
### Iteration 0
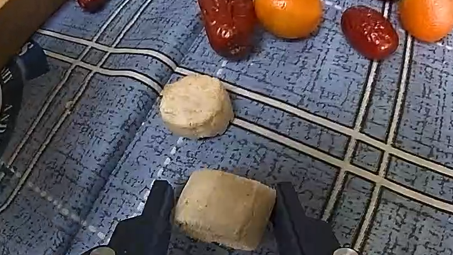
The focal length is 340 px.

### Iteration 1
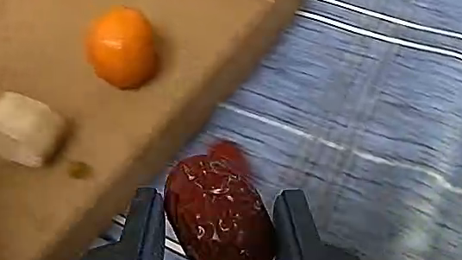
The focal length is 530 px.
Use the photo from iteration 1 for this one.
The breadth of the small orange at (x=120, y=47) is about 3 cm.
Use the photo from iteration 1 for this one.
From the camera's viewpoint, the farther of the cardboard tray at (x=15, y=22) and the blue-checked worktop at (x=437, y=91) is the cardboard tray.
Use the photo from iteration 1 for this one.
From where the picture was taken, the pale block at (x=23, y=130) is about 21 cm away.
